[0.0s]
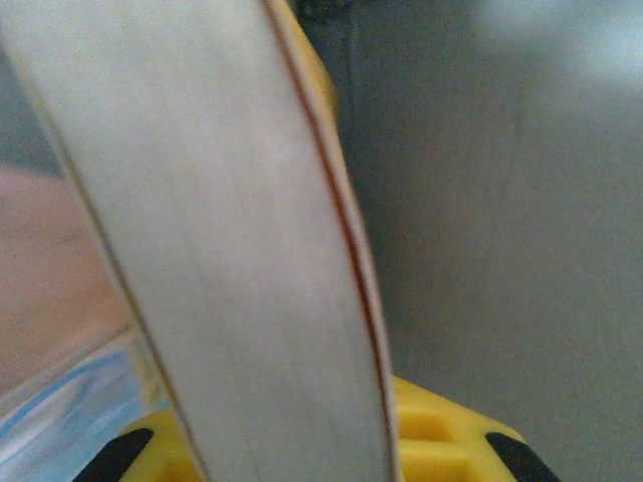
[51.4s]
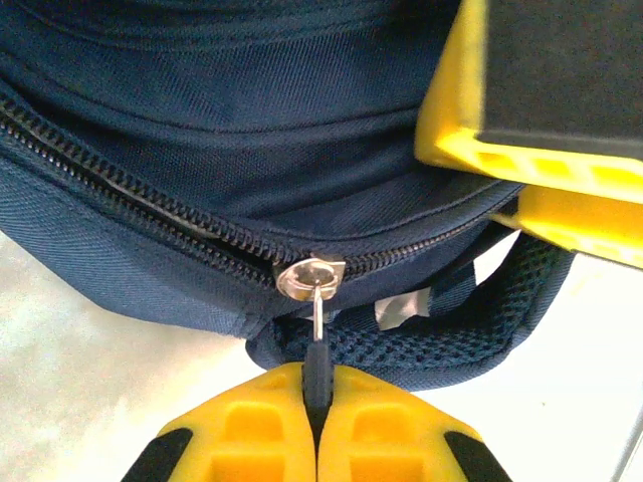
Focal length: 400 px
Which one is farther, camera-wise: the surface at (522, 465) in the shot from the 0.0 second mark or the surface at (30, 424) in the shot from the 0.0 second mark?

The surface at (30, 424) in the shot from the 0.0 second mark.

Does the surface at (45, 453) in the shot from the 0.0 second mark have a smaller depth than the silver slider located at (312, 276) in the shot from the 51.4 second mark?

No.

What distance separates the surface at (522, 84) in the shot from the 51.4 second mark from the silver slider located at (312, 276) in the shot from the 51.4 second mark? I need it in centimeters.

5.7 cm.

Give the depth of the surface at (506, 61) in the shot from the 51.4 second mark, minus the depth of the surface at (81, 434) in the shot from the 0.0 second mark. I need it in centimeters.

-13.9 cm.

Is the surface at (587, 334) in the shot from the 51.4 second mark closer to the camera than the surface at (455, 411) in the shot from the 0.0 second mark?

No.

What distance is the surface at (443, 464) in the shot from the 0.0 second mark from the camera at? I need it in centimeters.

5.5 cm.

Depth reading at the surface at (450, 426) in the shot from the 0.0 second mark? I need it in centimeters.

6.4 cm.

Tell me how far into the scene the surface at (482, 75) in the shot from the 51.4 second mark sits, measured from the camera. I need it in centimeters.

6.9 cm.

